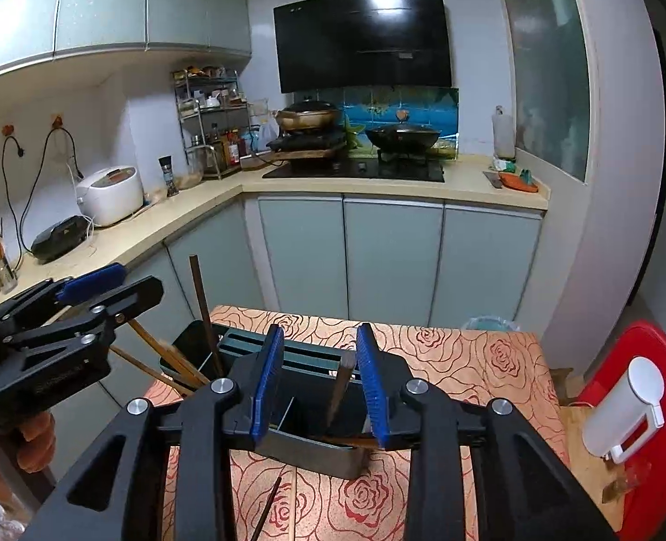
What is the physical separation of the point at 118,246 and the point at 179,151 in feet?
2.393

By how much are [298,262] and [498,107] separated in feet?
4.037

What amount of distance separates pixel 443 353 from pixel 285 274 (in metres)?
0.957

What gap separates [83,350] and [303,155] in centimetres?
111.1

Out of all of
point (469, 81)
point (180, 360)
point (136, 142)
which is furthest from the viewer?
point (469, 81)

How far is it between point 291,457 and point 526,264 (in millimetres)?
1028

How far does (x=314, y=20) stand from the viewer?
38.64 inches

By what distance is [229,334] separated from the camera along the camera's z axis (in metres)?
0.277

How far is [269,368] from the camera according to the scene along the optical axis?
9.2cm

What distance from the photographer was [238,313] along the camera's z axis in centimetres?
55.8

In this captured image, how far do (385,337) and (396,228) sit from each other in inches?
23.98

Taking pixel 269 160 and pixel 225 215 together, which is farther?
pixel 269 160

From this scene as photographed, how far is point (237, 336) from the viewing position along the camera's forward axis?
0.275 meters

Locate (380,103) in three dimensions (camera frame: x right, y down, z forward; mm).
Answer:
(249, -840, 1248)

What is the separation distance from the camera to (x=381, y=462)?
29.1 cm

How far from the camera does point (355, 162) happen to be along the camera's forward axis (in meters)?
1.228

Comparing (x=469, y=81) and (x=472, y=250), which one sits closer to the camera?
(x=472, y=250)

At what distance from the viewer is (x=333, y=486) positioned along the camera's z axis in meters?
0.266

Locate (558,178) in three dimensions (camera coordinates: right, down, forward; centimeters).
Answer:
(73.2, -28.8, 67.1)

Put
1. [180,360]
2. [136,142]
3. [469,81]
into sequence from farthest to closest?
[469,81]
[136,142]
[180,360]

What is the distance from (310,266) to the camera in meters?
1.221

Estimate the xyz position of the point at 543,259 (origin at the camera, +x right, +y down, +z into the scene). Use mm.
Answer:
(734, -32, 793)

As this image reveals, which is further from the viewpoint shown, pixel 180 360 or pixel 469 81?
pixel 469 81
